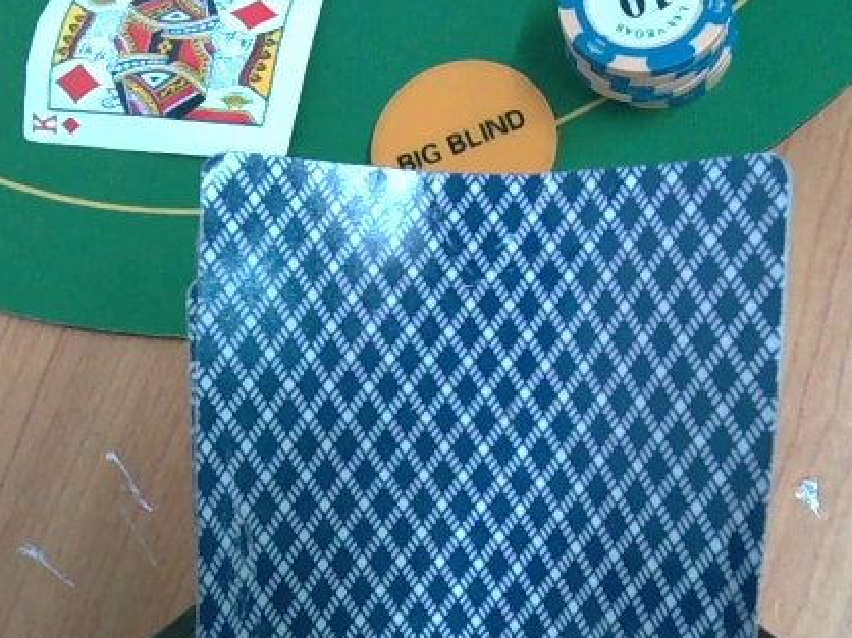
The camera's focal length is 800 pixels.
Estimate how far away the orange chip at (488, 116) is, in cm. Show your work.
True size ≈ 4.6 cm
Endpoints: (380, 116), (553, 116)
Size in the image = 553 − 380 = 173 px
Depth = focal length × true size ÷ size in the image = 800 × 4.6 ÷ 173 = 21.3 cm
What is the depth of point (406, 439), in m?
0.08
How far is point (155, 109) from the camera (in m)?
0.23
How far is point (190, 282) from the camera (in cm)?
21.7
